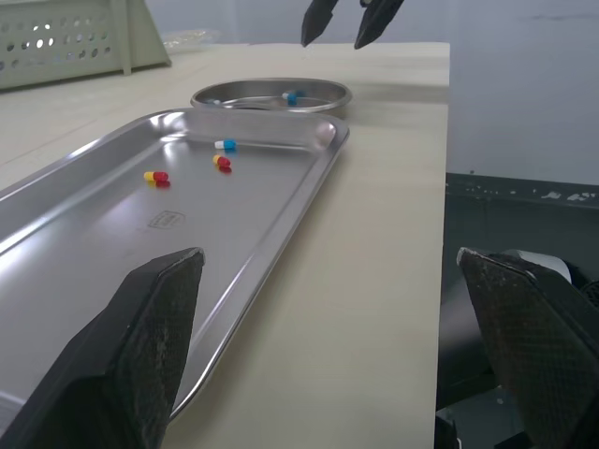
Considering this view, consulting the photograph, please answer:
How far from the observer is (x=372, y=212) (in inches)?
9.44

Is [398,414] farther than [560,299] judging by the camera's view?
Yes

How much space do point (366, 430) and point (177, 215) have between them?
18.2cm

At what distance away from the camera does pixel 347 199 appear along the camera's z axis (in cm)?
25.3

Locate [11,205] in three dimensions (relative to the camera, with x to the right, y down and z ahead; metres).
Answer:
(-0.195, -0.013, 0.246)

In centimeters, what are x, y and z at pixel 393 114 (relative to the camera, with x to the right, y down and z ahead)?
(9.9, -11.7, 39.0)

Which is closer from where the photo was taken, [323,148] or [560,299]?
[560,299]

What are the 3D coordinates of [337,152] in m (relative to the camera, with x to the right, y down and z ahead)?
(0.027, -0.054, 0.272)

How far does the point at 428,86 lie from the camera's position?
47.5cm

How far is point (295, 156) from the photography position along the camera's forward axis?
1.043 ft

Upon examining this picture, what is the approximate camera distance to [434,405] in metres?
0.137

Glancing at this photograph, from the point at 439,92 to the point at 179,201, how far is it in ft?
1.157

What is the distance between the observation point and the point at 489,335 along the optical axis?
8.7 centimetres

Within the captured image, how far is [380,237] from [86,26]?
0.618 metres

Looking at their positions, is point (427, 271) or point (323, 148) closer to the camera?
point (427, 271)

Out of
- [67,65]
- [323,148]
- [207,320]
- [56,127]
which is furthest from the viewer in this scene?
[67,65]

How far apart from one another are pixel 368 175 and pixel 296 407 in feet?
0.605

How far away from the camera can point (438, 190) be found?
260 mm

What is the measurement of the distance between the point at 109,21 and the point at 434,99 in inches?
20.61

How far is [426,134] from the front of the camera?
1.126 ft

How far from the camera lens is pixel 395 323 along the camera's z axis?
0.552 feet

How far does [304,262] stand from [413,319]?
0.212 feet

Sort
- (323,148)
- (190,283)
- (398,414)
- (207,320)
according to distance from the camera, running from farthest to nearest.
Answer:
1. (323,148)
2. (207,320)
3. (398,414)
4. (190,283)
